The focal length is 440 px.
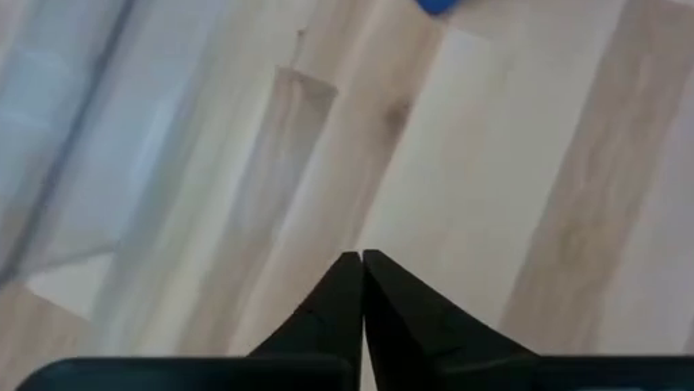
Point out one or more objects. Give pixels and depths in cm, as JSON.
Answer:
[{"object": "basket", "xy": [19, 108], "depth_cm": 26.4}]

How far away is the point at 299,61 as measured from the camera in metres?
0.260

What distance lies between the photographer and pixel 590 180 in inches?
9.73

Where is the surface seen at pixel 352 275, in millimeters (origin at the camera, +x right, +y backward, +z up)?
(1, -89, -16)

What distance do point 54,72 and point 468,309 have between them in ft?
0.950

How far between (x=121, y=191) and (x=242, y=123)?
85 mm

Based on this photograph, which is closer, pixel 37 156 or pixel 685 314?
pixel 685 314

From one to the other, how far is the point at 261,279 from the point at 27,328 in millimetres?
148

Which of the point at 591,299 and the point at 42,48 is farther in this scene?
the point at 42,48

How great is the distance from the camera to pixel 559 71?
0.830 ft

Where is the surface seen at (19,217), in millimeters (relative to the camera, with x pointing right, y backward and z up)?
(-204, -258, -13)

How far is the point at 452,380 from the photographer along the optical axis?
53 mm

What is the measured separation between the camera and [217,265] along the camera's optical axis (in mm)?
251

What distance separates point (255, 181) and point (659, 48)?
0.784ft

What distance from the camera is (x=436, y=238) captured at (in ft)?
0.812

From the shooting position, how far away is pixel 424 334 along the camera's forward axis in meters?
0.065

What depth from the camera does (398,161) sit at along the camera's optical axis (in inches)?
9.93
